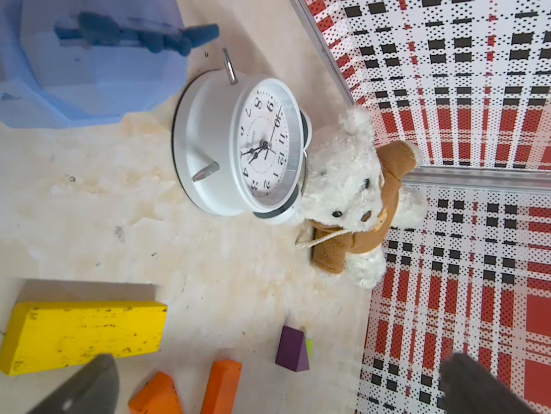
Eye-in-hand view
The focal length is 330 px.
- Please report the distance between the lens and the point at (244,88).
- 23.4 centimetres.
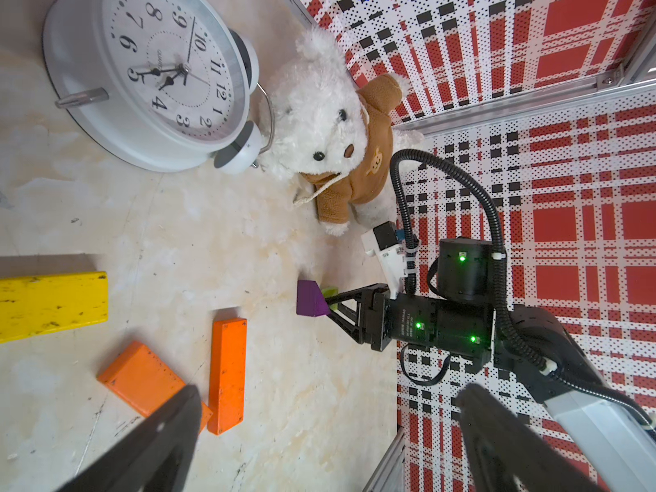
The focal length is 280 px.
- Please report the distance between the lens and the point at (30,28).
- 15.4 centimetres.
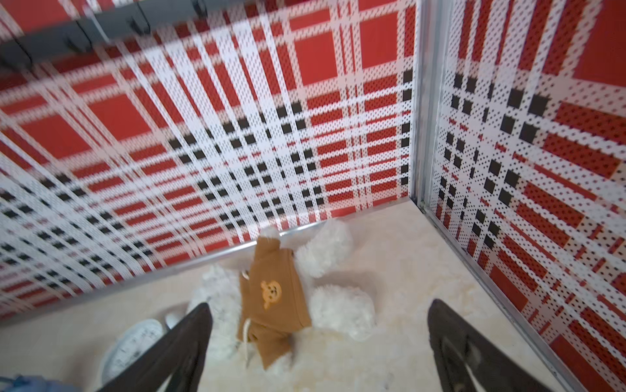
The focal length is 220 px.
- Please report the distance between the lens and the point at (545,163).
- 24.8 centimetres.
